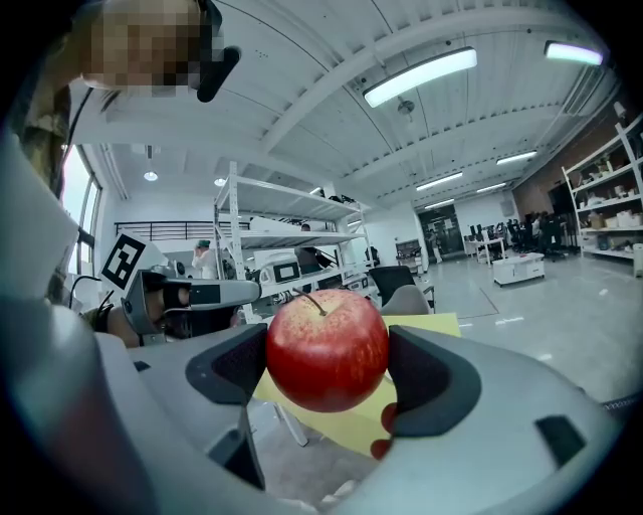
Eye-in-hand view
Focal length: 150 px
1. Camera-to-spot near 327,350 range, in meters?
Looks like 0.06 meters.
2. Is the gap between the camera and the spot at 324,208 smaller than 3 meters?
yes
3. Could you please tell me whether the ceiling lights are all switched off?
No, they are lit.
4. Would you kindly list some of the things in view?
Apple, gripper, shelves, chairs, ceiling lights, window
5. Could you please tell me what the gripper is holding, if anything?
The gripper is holding a red apple between its jaws.
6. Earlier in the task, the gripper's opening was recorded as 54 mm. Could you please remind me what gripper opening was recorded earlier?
The gripper opening recorded earlier was 54 mm.
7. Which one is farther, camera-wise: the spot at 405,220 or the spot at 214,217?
Farther: the spot at 405,220
